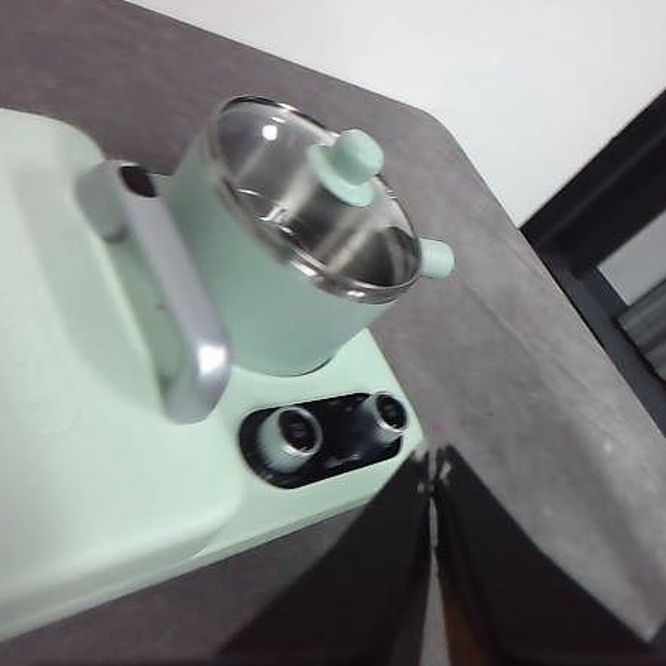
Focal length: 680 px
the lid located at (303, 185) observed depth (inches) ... 15.8
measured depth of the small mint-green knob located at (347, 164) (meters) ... 0.399
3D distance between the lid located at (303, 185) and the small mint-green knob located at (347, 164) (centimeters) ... 2.8
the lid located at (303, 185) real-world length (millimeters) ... 153
